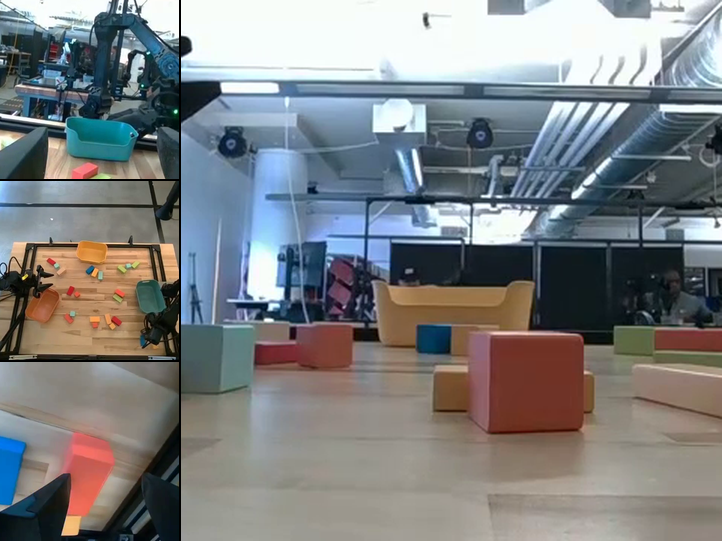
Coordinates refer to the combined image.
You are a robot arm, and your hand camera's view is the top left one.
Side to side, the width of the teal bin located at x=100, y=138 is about 18.2cm.
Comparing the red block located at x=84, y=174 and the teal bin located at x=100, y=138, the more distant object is the teal bin.
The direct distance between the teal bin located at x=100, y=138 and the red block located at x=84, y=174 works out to 25.3cm.
